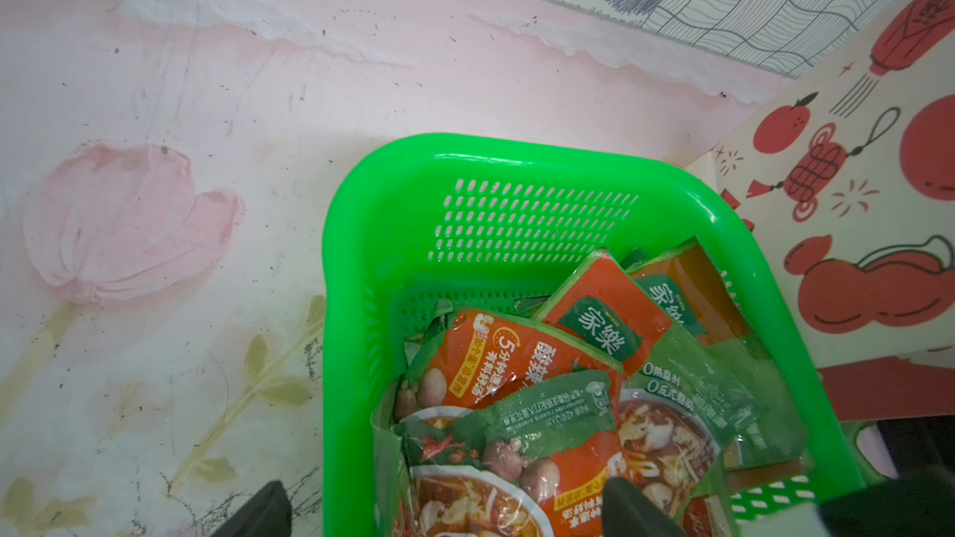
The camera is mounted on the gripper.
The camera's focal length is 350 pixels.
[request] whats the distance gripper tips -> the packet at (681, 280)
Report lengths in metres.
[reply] About 0.214 m from the packet at (681, 280).
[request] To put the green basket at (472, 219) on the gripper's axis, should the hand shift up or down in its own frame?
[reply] Move the gripper up.
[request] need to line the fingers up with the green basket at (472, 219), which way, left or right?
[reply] Hmm, right.
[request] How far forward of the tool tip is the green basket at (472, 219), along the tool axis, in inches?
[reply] Around 6.2 in to go.
